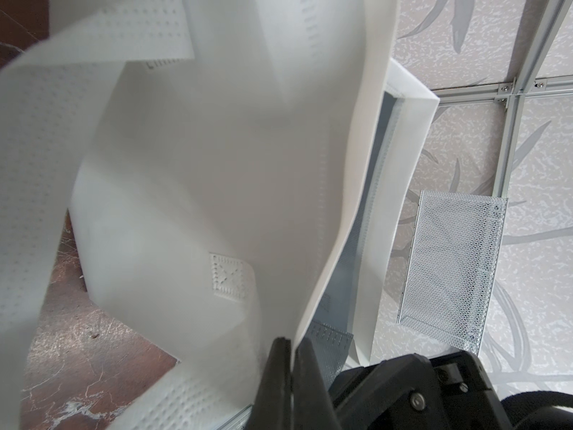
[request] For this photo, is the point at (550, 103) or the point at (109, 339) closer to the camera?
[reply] point at (109, 339)
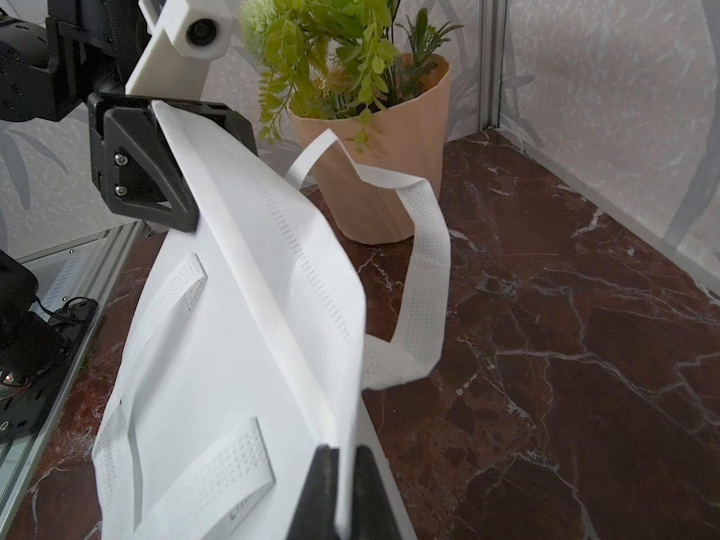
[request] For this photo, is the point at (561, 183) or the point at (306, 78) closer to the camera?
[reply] point at (306, 78)
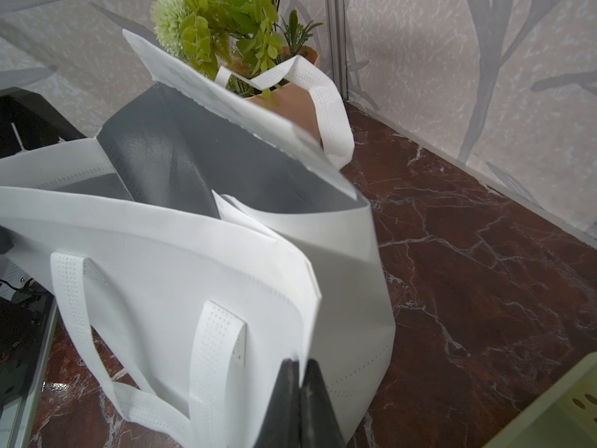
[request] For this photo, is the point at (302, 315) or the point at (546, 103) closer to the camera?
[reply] point at (302, 315)
